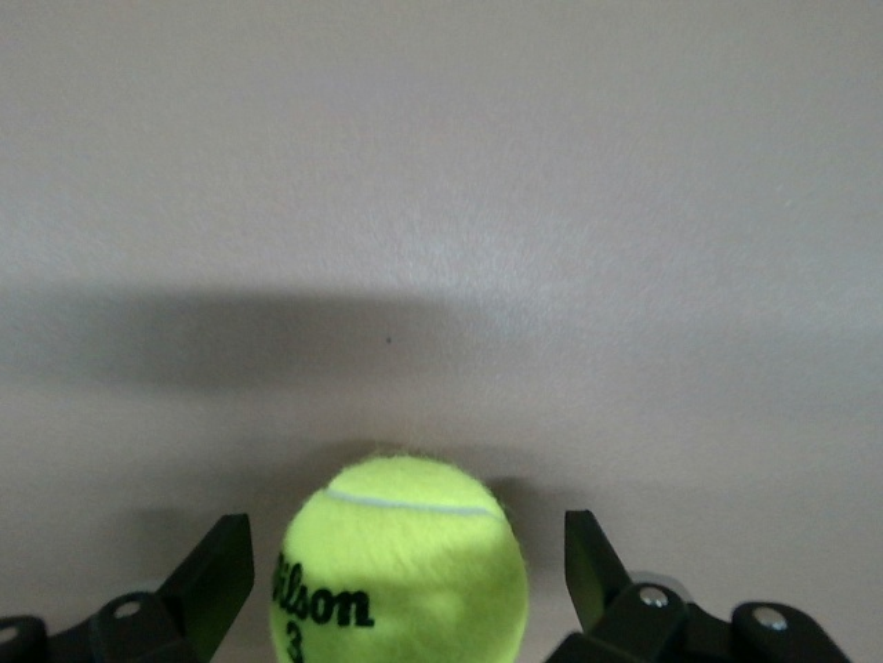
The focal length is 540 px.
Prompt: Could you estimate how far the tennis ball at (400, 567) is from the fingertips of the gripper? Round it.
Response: 5 centimetres.

